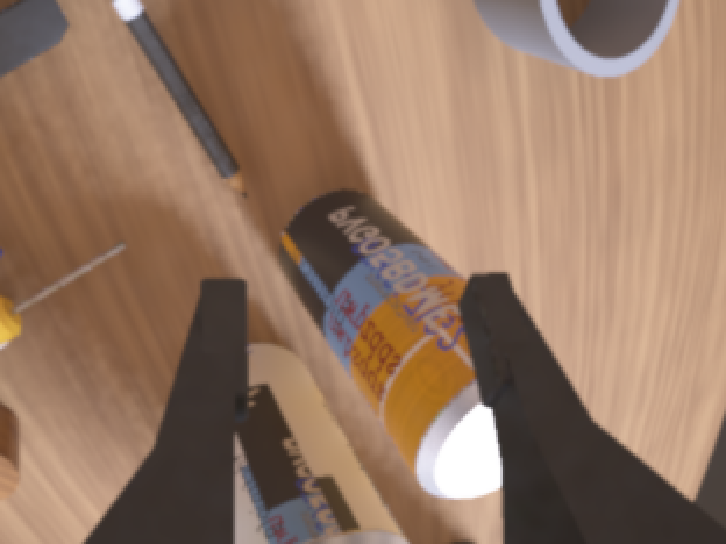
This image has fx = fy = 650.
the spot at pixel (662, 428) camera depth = 54.0 cm
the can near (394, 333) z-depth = 19.7 cm
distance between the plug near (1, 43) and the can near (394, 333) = 16.1 cm
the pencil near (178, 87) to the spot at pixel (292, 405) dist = 13.3 cm
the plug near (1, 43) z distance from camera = 18.2 cm
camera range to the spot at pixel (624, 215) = 37.1 cm
